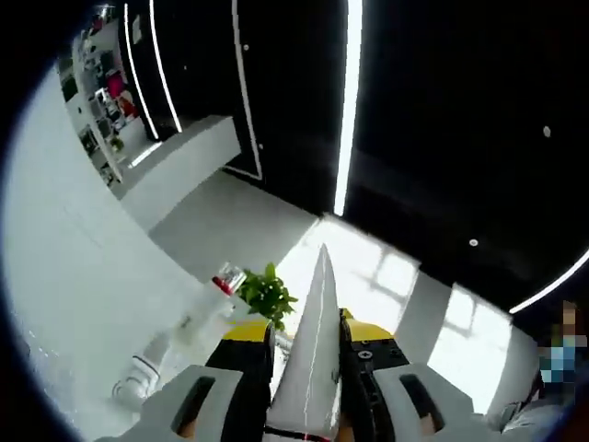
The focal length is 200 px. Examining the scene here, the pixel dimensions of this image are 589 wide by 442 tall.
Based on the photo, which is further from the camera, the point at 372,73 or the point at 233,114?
the point at 233,114

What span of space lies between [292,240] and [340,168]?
1235 millimetres

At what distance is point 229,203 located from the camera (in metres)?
3.034

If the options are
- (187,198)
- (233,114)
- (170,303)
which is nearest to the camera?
(170,303)

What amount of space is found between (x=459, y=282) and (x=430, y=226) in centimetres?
128.6

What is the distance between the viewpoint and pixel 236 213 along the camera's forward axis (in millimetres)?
2944

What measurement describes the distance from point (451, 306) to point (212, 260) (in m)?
3.628

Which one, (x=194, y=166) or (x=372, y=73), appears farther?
(x=194, y=166)

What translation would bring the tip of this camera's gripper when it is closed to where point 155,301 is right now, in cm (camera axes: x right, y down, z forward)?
(-27.7, 8.1, 14.7)

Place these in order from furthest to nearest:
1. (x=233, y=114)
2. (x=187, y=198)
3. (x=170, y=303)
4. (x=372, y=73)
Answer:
1. (x=187, y=198)
2. (x=233, y=114)
3. (x=372, y=73)
4. (x=170, y=303)

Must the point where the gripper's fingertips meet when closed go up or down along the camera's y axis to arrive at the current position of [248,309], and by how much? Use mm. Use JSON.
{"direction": "down", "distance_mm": 300}

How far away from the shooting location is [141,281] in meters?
0.277

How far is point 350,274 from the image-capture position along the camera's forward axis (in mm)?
2523

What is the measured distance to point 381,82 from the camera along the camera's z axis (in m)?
1.333

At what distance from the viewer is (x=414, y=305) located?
7.385 feet

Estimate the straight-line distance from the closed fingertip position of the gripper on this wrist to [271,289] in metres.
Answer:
0.815

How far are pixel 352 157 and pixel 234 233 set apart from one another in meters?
1.943

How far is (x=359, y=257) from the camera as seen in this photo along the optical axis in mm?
2672

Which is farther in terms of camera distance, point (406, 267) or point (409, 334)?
point (406, 267)

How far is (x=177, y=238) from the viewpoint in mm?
2606

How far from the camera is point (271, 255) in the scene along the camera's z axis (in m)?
2.595

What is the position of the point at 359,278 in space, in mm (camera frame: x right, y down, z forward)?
(745, 629, 2491)

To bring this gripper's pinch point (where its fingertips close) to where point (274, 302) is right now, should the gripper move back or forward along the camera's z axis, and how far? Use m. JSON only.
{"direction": "forward", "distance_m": 0.744}

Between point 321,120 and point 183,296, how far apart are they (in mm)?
2204

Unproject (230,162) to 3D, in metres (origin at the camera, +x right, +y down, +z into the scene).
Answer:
(-1.391, -1.311, 3.349)

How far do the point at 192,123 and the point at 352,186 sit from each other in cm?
292.7

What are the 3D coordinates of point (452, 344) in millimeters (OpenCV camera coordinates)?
(2141, 1631, 1826)
